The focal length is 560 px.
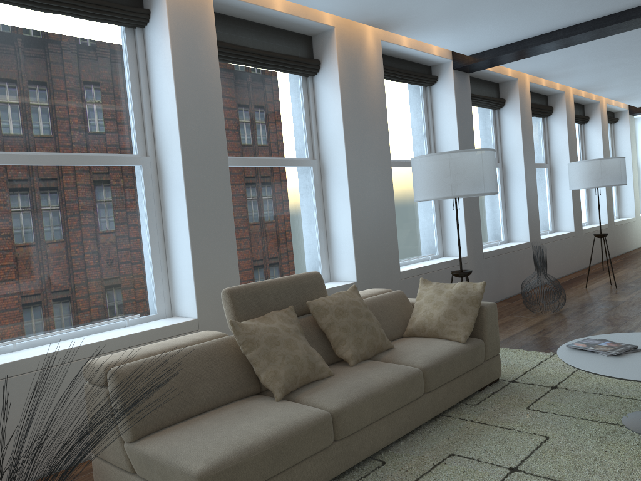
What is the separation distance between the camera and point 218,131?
159 inches

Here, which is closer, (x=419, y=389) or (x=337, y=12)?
(x=419, y=389)

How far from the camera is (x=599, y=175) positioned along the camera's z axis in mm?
7141

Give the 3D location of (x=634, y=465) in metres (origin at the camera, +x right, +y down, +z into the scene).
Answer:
(1.46, 1.05, 2.59)

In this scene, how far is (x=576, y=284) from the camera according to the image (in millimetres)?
7994

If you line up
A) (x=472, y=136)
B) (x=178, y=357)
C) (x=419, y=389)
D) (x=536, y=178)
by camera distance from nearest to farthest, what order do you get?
(x=178, y=357) < (x=419, y=389) < (x=472, y=136) < (x=536, y=178)

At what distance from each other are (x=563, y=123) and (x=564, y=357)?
23.7 ft

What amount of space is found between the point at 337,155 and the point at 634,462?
134 inches

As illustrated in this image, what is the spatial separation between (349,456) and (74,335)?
196cm

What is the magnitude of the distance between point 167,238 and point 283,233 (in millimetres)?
1199

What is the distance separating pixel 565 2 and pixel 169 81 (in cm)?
353

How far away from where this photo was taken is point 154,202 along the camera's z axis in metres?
4.01

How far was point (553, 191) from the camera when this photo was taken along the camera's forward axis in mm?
9484

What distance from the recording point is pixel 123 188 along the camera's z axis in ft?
12.6

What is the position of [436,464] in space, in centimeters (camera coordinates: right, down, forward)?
(58, 112, 277)

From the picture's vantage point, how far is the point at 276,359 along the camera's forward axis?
2945mm

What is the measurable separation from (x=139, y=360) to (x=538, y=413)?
7.59 feet

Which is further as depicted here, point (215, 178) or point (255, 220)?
point (255, 220)

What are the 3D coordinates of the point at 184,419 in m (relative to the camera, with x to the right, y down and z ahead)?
(-0.65, 0.86, 2.67)

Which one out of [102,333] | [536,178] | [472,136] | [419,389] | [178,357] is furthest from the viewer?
[536,178]

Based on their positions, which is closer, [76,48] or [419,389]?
[419,389]

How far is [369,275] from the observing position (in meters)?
5.25

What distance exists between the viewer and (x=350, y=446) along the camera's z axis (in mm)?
2754
